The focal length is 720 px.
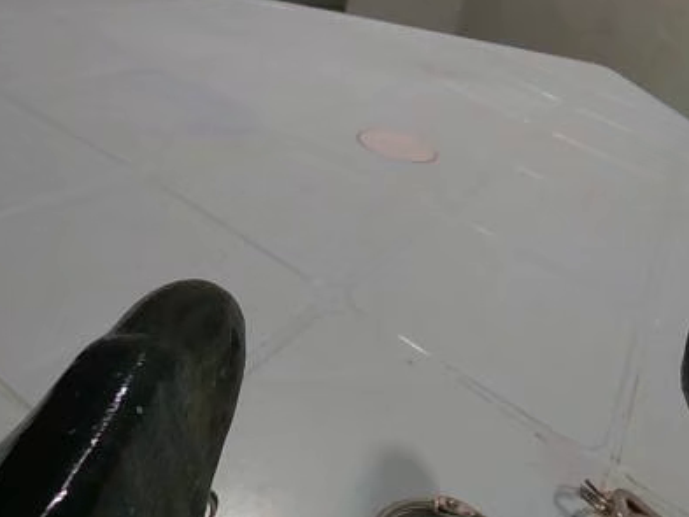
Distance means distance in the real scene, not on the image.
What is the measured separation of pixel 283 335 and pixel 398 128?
0.825 ft

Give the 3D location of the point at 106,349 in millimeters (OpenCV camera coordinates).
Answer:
(-25, 10, 77)

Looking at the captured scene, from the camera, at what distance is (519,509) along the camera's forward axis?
189mm

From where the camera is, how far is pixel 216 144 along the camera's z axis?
370mm

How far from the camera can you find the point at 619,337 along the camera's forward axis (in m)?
0.280

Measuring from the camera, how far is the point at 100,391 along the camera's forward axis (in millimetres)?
70

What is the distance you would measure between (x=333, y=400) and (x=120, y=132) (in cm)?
20.7

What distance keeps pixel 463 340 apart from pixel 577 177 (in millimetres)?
241

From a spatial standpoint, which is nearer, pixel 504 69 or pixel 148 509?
pixel 148 509

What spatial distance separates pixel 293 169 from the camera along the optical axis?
1.187 feet

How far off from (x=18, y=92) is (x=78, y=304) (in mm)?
195

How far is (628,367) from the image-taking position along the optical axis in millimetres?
261

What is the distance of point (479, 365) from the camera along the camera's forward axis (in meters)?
0.243

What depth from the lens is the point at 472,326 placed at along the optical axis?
264mm

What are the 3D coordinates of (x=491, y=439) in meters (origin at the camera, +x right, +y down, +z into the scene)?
(0.045, 0.055, 0.211)

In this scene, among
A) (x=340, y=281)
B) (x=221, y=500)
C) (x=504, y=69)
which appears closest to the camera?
(x=221, y=500)

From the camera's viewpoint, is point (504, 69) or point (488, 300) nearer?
point (488, 300)

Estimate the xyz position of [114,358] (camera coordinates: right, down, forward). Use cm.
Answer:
(-2.3, 1.0, 7.5)

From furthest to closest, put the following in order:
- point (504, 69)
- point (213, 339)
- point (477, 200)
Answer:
point (504, 69), point (477, 200), point (213, 339)

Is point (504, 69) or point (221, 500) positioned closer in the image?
point (221, 500)

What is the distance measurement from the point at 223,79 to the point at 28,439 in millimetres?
427

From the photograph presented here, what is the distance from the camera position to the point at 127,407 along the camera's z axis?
69 mm

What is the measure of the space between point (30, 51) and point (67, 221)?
0.211 m
